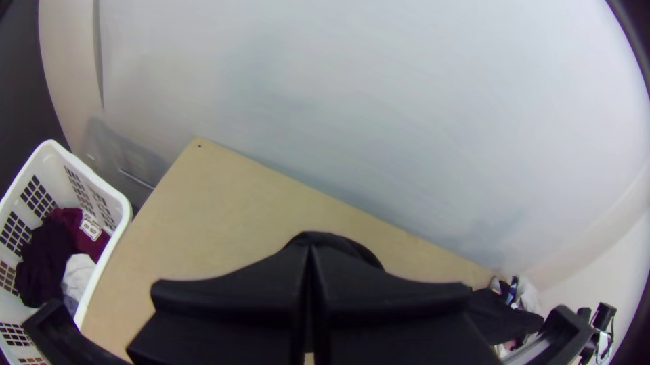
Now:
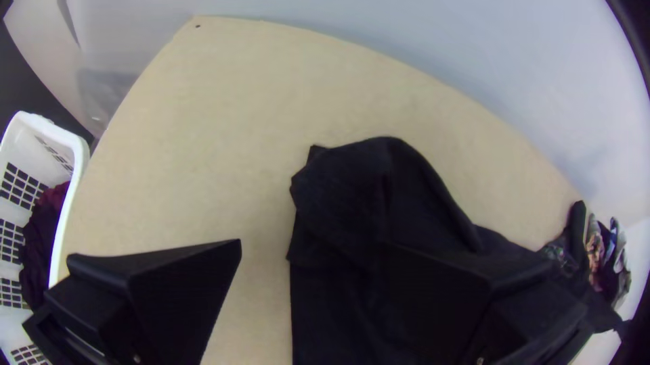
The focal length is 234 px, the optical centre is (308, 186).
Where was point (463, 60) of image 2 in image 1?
[350, 185]
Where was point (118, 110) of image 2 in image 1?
[155, 191]
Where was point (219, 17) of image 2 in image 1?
[213, 142]
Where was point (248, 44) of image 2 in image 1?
[228, 170]
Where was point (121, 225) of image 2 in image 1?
[159, 253]
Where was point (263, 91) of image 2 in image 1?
[233, 202]
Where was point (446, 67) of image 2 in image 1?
[340, 189]
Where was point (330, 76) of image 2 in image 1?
[267, 197]
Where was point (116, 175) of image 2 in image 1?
[157, 228]
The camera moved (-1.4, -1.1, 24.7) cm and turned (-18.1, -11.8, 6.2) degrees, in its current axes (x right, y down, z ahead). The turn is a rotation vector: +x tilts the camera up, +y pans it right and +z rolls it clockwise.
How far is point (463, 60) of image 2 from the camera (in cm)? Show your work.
Same point in image 1: (350, 185)
Lens distortion: too large to triangulate
Depth by eye ≈ 22.9 cm
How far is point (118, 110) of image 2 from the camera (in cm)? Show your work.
Same point in image 1: (155, 191)
Lens distortion: too large to triangulate
Depth by eye ≈ 17.8 cm
